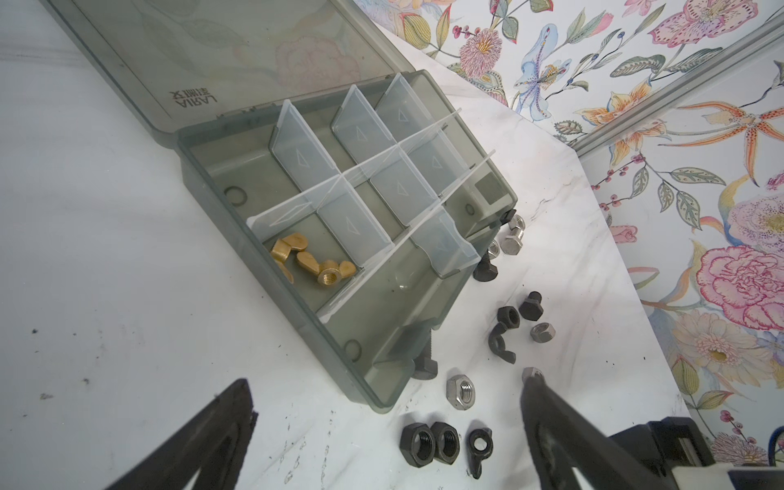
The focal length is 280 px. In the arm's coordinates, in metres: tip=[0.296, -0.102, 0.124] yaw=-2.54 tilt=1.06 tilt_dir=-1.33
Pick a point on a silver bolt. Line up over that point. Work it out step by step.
Silver bolt: pixel (513, 242)
Where the gripper would land: (291, 396)
Gap right in the picture ≈ 0.264 m
Gap up in the picture ≈ 0.169 m
Picture right, in the arm's axes = (cos(yaw), sin(yaw)) = (cos(-2.54), sin(-2.54)) = (-0.824, -0.566)
Picture up, in the arm's axes = (-sin(yaw), cos(yaw)) = (0.566, -0.824)
Move = gap right × picture right + gap up × picture up = 0.264 × (-0.824, -0.566) + 0.169 × (0.566, -0.824) = (-0.122, -0.289) m
Target = tip + move = (0.296, -0.102) + (-0.122, -0.289) = (0.174, -0.391) m
Distance to move = √((-0.122)² + (-0.289)²) = 0.314 m
Lined up already (within 0.02 m)? 0.314 ≥ 0.02, so no
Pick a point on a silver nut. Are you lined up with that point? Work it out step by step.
Silver nut: pixel (461, 393)
Where the gripper would land: (291, 396)
Gap right in the picture ≈ 0.147 m
Gap up in the picture ≈ 0.001 m
Picture right, in the arm's axes = (cos(yaw), sin(yaw)) = (cos(-2.54), sin(-2.54)) = (-0.824, -0.566)
Picture up, in the arm's axes = (-sin(yaw), cos(yaw)) = (0.566, -0.824)
Move = gap right × picture right + gap up × picture up = 0.147 × (-0.824, -0.566) + 0.001 × (0.566, -0.824) = (-0.121, -0.084) m
Target = tip + move = (0.296, -0.102) + (-0.121, -0.084) = (0.175, -0.186) m
Distance to move = √((-0.121)² + (-0.084)²) = 0.147 m
Lined up (within 0.02 m)? 0.147 ≥ 0.02, so no
